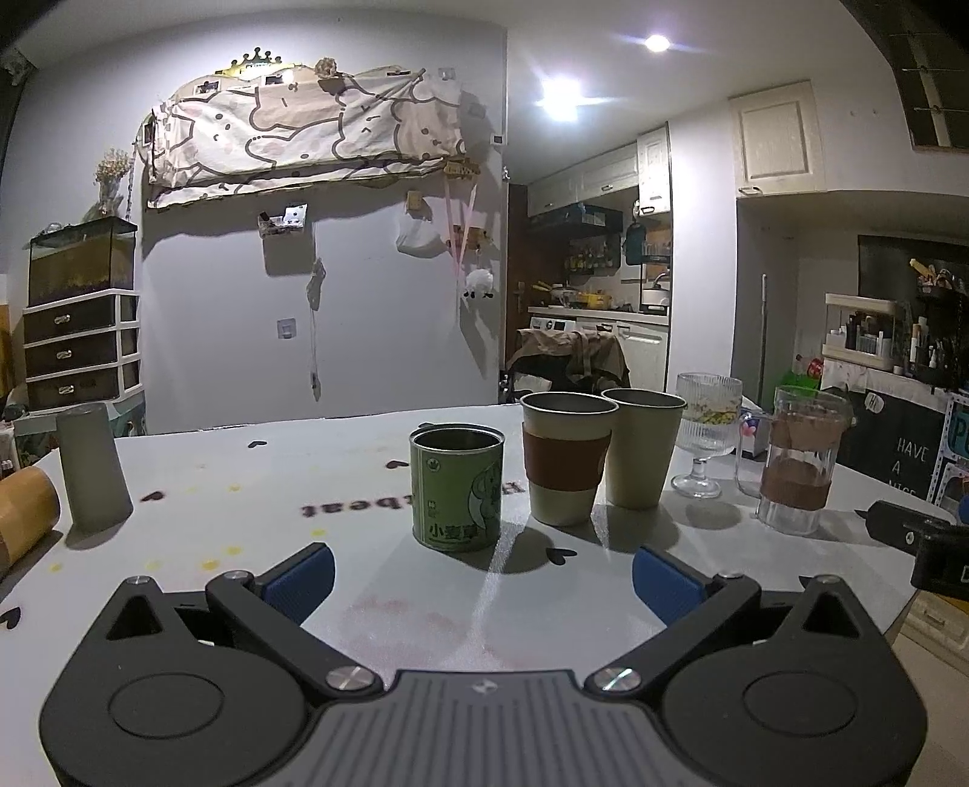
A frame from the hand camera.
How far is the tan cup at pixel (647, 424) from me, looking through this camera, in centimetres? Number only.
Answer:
36.9
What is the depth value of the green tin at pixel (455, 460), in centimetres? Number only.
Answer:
31.0
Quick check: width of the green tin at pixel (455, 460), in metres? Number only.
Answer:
0.065
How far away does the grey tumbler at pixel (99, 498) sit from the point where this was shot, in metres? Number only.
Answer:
0.308
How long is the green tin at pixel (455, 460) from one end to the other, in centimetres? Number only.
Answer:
10.3
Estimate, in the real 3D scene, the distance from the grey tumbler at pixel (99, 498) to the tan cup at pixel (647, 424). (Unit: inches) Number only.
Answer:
20.0
